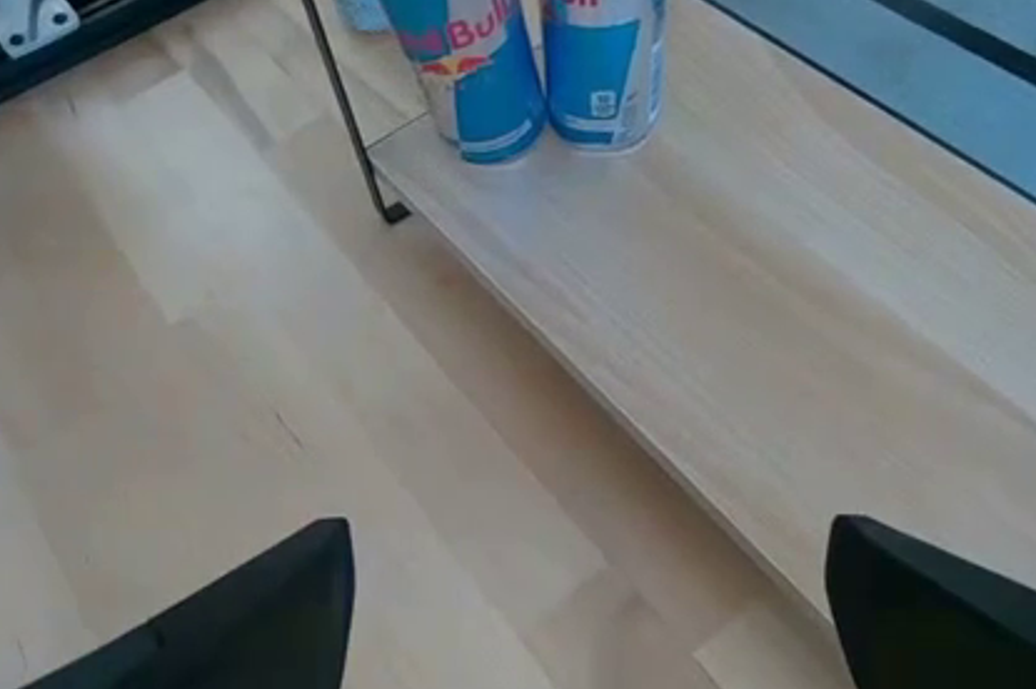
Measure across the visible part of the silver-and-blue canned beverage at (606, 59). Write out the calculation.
Real size ≈ 5.2 cm
Edges: (545, 59), (662, 59)
Size in pixels = 662 - 545 = 117 px
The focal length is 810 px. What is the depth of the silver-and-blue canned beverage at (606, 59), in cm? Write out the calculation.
Depth = focal length * real size / size in pixels = 810 * 5.2 / 117 = 36.0 cm
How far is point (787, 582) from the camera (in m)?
0.274
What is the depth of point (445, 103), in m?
0.345
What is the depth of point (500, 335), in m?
0.390
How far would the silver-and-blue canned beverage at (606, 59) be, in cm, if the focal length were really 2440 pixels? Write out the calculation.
Depth = focal length * real size / size in pixels = 2440 * 5.2 / 117 = 108.4 cm
